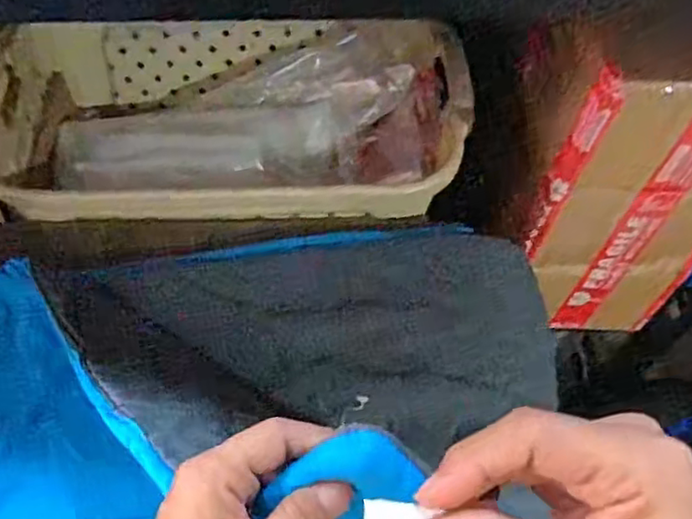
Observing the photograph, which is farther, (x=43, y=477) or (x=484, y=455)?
(x=43, y=477)

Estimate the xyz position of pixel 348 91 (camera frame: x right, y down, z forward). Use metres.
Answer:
(-0.005, -0.205, 0.905)

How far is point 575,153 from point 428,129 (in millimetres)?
195

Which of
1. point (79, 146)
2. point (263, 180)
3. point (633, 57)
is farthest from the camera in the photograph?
point (79, 146)

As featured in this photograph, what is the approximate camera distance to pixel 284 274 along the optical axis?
0.683 m

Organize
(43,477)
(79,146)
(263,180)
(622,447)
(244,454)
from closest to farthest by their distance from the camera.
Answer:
(622,447) → (244,454) → (43,477) → (263,180) → (79,146)

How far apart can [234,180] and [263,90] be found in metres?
0.199

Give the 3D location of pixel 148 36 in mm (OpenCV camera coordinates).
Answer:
(-283, -303, 968)

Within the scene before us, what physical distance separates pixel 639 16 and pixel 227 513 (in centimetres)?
64.4

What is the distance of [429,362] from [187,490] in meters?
0.433

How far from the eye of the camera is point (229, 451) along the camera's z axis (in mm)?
264

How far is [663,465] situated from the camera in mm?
203

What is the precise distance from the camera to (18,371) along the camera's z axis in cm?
58.1

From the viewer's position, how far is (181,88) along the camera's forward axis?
102.1cm

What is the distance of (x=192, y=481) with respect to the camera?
254mm

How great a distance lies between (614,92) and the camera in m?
0.660

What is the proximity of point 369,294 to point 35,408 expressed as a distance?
0.341 metres

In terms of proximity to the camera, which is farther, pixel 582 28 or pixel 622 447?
pixel 582 28

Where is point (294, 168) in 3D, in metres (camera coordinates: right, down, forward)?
(-0.067, -0.102, 0.818)

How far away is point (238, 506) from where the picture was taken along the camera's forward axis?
0.846ft

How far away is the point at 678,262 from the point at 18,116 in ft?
2.689

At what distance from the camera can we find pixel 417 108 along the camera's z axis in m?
0.857

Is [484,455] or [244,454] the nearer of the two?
[484,455]
